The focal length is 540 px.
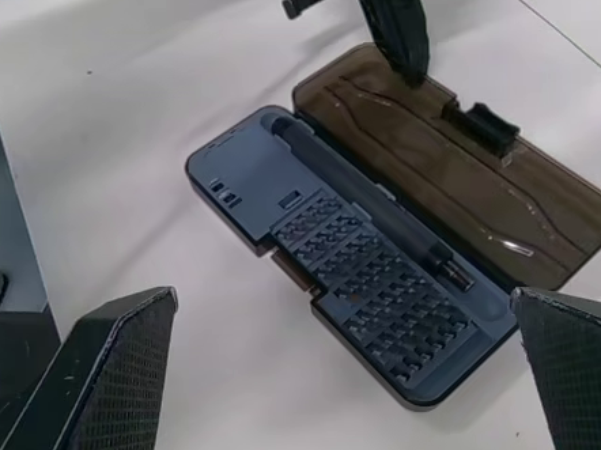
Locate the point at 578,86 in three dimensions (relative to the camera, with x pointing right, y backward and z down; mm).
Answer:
(183, -371, -91)

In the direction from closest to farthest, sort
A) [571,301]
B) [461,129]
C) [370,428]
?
[571,301] < [370,428] < [461,129]

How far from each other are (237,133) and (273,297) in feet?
0.387

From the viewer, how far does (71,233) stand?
12.75 inches

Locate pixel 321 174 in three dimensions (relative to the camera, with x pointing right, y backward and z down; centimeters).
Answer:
(1.3, -33.3, -3.0)

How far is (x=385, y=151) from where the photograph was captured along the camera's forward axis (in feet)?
1.106

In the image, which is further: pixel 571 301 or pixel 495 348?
pixel 495 348

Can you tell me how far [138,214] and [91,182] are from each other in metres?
0.043

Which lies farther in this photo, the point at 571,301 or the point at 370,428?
the point at 370,428

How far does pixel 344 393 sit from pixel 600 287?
0.148m

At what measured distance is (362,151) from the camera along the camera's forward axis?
1.111ft

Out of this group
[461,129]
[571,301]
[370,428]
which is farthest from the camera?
[461,129]

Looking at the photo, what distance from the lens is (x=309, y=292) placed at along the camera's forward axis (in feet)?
0.973

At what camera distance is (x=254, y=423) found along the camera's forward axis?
259 mm

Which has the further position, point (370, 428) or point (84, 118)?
point (84, 118)

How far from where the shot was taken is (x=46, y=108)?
0.380 metres

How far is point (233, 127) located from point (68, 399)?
1.014 ft

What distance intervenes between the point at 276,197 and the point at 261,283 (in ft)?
0.183

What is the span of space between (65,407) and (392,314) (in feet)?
0.768

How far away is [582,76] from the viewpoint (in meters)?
0.375

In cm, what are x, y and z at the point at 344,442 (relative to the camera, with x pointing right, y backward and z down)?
(2.1, -25.3, 10.4)

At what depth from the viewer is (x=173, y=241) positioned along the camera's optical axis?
31.8 cm

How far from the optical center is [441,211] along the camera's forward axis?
311 mm
